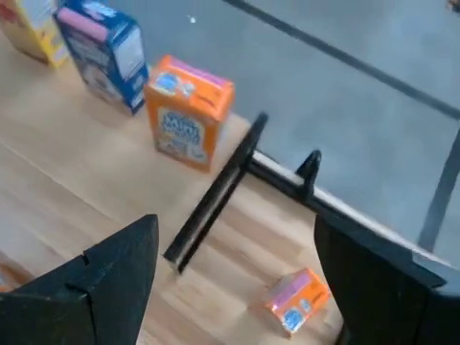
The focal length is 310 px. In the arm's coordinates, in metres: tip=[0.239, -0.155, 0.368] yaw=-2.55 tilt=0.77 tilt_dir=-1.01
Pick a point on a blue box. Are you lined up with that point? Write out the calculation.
Blue box: pixel (102, 33)
Going straight down, the gripper lands at: (210, 289)
Gap right in the image ≈ -0.109 m
Gap up in the image ≈ 0.202 m
Image right, in the arm's axes = (cos(yaw), sin(yaw)) = (cos(-2.55), sin(-2.55)) = (-0.830, -0.558)
Image up, in the arm's axes = (-sin(yaw), cos(yaw)) = (0.558, -0.830)
Move = gap right × image right + gap up × image up = -0.109 × (-0.830, -0.558) + 0.202 × (0.558, -0.830) = (0.203, -0.107) m
Goal = tip + move = (0.239, -0.155) + (0.203, -0.107) = (0.442, -0.262) m
Length of the move = √(0.203² + (-0.107)²) = 0.229 m
Lined up (within 0.02 m)? 0.229 ≥ 0.02, so no
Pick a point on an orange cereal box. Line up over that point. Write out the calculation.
Orange cereal box: pixel (297, 297)
Going straight down, the gripper lands at: (210, 289)
Gap right in the image ≈ 0.094 m
Gap up in the image ≈ -0.015 m
Image right, in the arm's axes = (cos(yaw), sin(yaw)) = (cos(-2.55), sin(-2.55)) = (-0.830, -0.558)
Image up, in the arm's axes = (-sin(yaw), cos(yaw)) = (0.558, -0.830)
Move = gap right × image right + gap up × image up = 0.094 × (-0.830, -0.558) + (-0.015) × (0.558, -0.830) = (-0.086, -0.040) m
Goal = tip + move = (0.239, -0.155) + (-0.086, -0.040) = (0.153, -0.195) m
Length of the move = √((-0.086)² + (-0.040)²) = 0.095 m
Already lined up (within 0.02 m)? 0.095 ≥ 0.02, so no
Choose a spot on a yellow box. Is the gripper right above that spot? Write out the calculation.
Yellow box: pixel (23, 17)
Going straight down, the gripper lands at: (210, 289)
Gap right in the image ≈ -0.213 m
Gap up in the image ≈ 0.261 m
Image right, in the arm's axes = (cos(yaw), sin(yaw)) = (cos(-2.55), sin(-2.55)) = (-0.830, -0.558)
Image up, in the arm's axes = (-sin(yaw), cos(yaw)) = (0.558, -0.830)
Move = gap right × image right + gap up × image up = -0.213 × (-0.830, -0.558) + 0.261 × (0.558, -0.830) = (0.322, -0.098) m
Goal = tip + move = (0.239, -0.155) + (0.322, -0.098) = (0.561, -0.253) m
Length of the move = √(0.322² + (-0.098)²) = 0.337 m
Lined up (within 0.02 m)? 0.337 ≥ 0.02, so no
